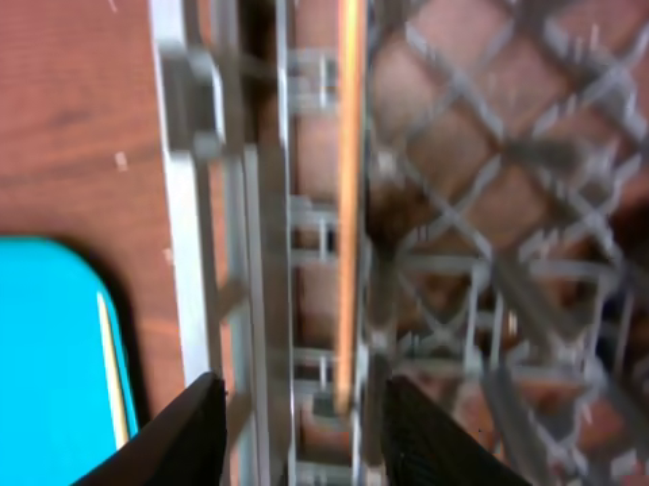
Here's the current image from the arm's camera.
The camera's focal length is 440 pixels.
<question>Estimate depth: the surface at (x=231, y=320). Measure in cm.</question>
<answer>Maybe 16.1 cm.</answer>
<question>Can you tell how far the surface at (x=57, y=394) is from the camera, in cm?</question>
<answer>Estimated at 27.9 cm.</answer>
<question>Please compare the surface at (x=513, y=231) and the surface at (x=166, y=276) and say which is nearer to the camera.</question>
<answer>Closer: the surface at (x=513, y=231)</answer>
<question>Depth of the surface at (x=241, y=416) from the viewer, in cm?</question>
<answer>17.3 cm, roughly.</answer>
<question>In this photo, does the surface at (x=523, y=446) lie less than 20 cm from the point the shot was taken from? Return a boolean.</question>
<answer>True</answer>
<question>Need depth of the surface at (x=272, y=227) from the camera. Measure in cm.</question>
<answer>About 18.6 cm from the camera.</answer>
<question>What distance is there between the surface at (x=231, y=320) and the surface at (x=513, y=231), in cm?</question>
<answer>Approximately 13.3 cm.</answer>
